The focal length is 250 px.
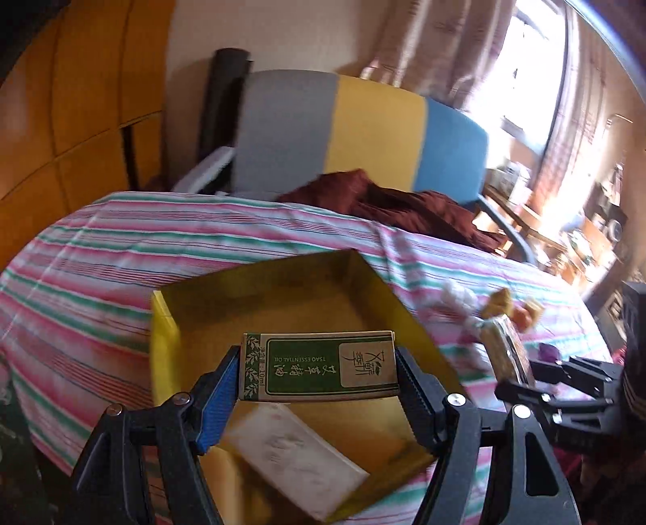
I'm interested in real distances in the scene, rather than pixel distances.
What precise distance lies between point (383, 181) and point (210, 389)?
40.29 inches

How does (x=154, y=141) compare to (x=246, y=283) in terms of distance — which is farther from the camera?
(x=154, y=141)

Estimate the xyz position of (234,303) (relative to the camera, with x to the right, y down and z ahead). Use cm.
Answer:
(-10.8, 2.8, 31.1)

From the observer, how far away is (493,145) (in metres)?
1.040

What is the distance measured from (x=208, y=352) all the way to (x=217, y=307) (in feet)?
0.215

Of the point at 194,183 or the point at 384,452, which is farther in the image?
the point at 194,183

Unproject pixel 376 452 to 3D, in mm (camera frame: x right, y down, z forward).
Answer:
(60, 170, 202)

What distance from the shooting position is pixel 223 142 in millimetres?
896

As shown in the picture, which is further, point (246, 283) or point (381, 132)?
point (381, 132)

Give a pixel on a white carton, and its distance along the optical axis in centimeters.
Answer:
(295, 452), 14.9 centimeters

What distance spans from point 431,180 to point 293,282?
0.900 metres

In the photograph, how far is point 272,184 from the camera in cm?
95.6

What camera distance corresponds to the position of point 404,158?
0.880 m

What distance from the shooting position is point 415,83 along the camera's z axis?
81.4 centimetres

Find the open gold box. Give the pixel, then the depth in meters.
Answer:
(259, 299), 0.321 meters

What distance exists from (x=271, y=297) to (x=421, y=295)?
0.235 meters

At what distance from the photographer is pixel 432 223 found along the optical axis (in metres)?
0.602

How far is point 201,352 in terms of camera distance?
25.4cm

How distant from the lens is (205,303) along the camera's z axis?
296mm
